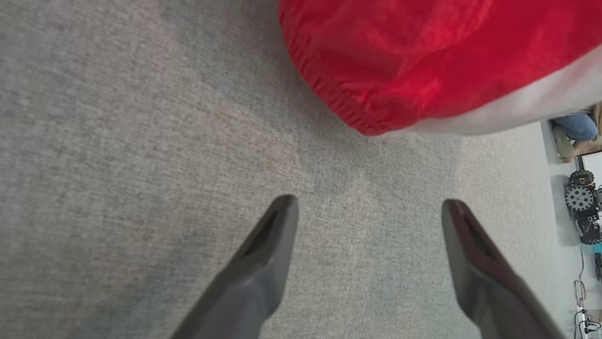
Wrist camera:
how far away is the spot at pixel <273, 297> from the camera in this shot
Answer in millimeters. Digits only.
83
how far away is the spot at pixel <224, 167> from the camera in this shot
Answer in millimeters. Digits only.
129
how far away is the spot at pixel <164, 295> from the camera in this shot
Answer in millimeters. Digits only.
115
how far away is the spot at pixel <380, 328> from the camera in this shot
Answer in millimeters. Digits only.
186
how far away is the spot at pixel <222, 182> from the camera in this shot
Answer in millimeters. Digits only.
129
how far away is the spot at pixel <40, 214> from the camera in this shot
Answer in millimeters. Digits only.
96
